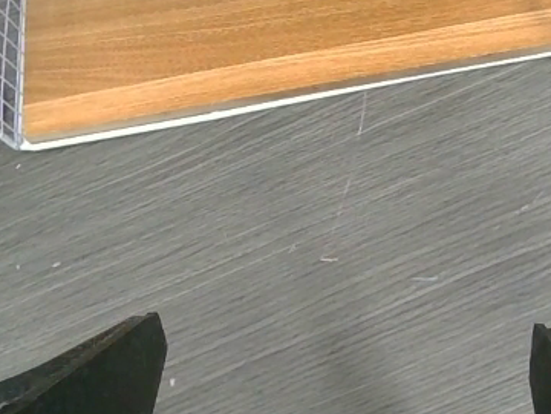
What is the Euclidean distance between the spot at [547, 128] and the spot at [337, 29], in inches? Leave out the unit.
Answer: 4.7
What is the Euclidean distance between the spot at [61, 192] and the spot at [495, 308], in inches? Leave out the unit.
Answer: 9.3
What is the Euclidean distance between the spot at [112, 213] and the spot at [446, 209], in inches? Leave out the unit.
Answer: 6.8
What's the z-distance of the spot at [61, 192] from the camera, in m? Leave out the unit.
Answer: 0.373
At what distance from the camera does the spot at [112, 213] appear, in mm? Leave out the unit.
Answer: 361
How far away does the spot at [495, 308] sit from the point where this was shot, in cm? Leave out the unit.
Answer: 29.7
